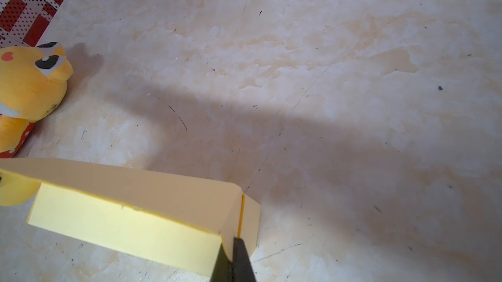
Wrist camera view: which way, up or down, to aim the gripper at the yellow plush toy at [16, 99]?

Up

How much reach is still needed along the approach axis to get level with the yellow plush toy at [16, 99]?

Roughly 19.5 cm

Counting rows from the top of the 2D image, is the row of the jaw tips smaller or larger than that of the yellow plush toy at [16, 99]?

Larger

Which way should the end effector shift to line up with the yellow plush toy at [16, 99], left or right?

Left

